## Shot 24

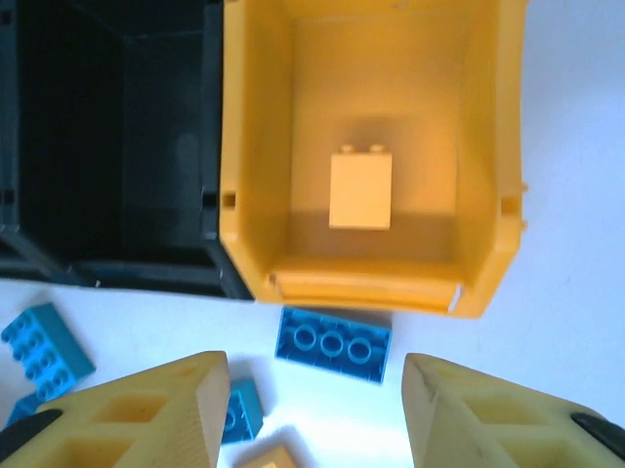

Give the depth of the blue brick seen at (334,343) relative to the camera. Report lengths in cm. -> 22.2
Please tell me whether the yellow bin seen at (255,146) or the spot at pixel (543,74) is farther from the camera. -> spot at pixel (543,74)
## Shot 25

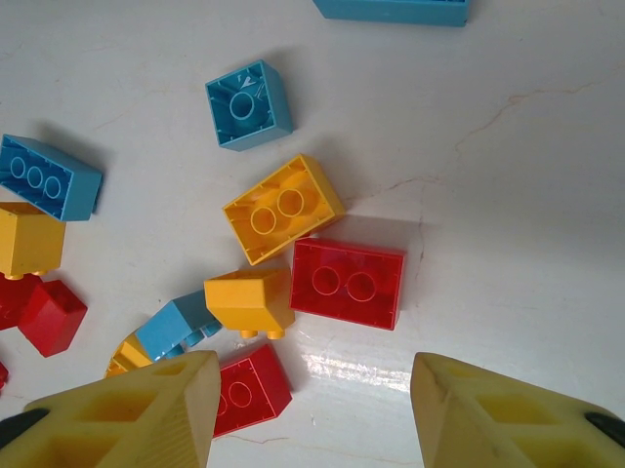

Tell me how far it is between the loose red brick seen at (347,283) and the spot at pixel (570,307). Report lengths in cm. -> 9.2
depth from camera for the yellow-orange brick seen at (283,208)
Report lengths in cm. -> 17.4
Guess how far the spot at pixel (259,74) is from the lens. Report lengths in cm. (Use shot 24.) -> 17.9
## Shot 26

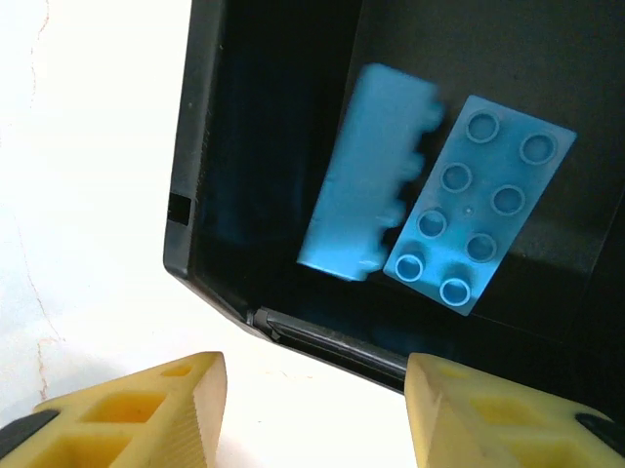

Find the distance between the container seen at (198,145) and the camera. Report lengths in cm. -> 8.8
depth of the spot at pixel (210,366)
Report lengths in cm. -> 8.2
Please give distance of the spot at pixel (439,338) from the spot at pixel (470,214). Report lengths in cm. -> 4.2
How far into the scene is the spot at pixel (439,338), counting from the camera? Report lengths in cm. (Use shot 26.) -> 12.5
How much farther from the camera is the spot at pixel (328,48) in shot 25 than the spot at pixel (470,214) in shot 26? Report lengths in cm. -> 6.7
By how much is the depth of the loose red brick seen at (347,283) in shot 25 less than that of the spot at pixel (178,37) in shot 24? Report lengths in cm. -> 8.6
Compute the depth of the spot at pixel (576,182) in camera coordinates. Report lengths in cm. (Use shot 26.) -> 12.2
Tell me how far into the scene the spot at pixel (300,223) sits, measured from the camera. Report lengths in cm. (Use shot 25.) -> 17.8
